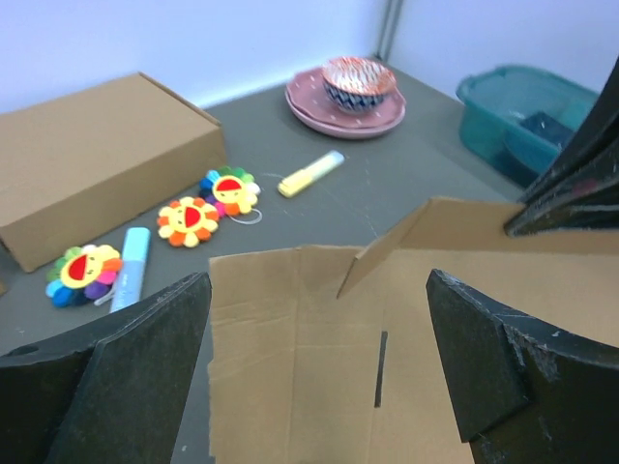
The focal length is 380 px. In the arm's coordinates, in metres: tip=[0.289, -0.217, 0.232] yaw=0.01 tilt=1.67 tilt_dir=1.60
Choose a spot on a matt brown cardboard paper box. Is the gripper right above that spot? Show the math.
Matt brown cardboard paper box: pixel (293, 369)
Where the gripper would land: (295, 426)
Error right in the picture ≈ -0.005 m
Error up in the picture ≈ 0.024 m
Picture right, in the arm's axes = (cos(yaw), sin(yaw)) = (cos(0.01), sin(0.01)) = (1.000, 0.010)
Picture up, in the arm's axes = (-sin(yaw), cos(yaw)) = (-0.010, 1.000)
Move = error right * picture right + error up * picture up = -0.005 * (1.000, 0.010) + 0.024 * (-0.010, 1.000) = (-0.005, 0.024) m
Target = tip + move = (0.289, -0.217) + (-0.005, 0.024) = (0.284, -0.193) m
Distance to move = sqrt((-0.005)^2 + 0.024^2) = 0.025 m
Lined up (within 0.02 m)? 0.025 >= 0.02, so no
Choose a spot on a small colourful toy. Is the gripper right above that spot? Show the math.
Small colourful toy: pixel (82, 275)
Where the gripper would land: (295, 426)
Error right in the picture ≈ -0.210 m
Error up in the picture ≈ 0.131 m
Picture right, in the arm's axes = (cos(yaw), sin(yaw)) = (cos(0.01), sin(0.01)) = (1.000, 0.010)
Picture up, in the arm's axes = (-sin(yaw), cos(yaw)) = (-0.010, 1.000)
Move = error right * picture right + error up * picture up = -0.210 * (1.000, 0.010) + 0.131 * (-0.010, 1.000) = (-0.211, 0.129) m
Target = tip + move = (0.289, -0.217) + (-0.211, 0.129) = (0.078, -0.088) m
Distance to move = sqrt((-0.211)^2 + 0.129^2) = 0.247 m
Lined up (within 0.02 m)? 0.247 >= 0.02, so no
